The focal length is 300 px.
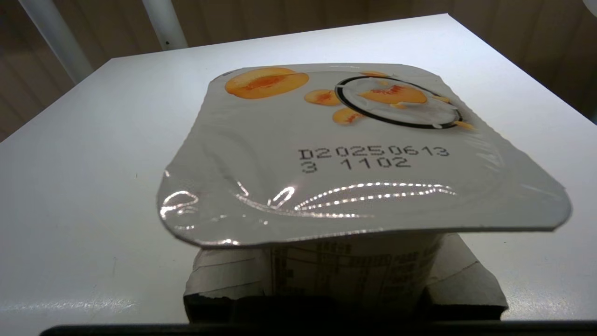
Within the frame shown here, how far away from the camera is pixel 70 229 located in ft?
0.96

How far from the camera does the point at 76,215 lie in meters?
0.30

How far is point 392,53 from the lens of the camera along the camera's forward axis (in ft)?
1.68

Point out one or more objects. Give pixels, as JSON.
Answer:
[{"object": "yogurt cup", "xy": [355, 153]}]
